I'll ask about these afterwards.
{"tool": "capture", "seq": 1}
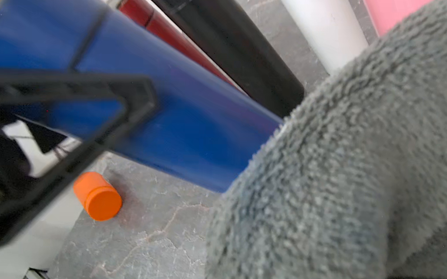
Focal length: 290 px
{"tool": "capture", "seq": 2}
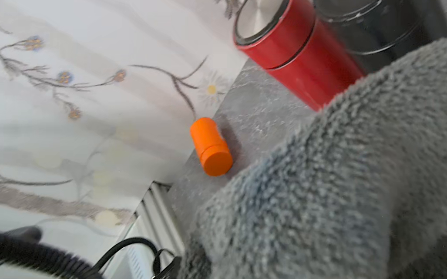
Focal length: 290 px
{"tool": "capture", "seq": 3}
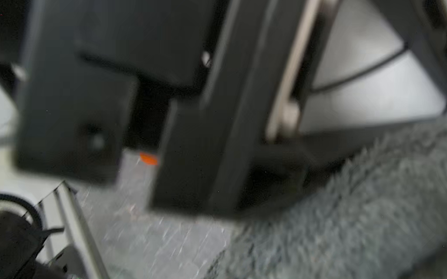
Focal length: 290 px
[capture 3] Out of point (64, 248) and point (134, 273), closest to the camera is point (134, 273).
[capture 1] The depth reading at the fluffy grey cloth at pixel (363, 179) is 2 inches.
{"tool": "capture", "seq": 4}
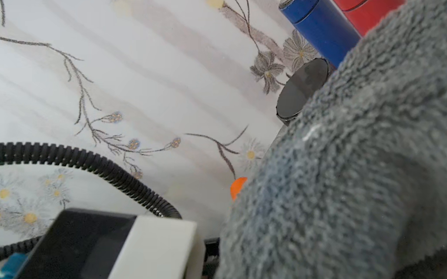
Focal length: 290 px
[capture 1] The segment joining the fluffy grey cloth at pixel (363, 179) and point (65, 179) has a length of 5 inches.
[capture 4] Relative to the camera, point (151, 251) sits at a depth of 4 inches.
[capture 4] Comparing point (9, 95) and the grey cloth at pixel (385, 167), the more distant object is point (9, 95).
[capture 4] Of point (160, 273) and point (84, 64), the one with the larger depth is point (84, 64).
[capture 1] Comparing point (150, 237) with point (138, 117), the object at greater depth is point (150, 237).
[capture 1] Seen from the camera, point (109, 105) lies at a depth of 6 inches.
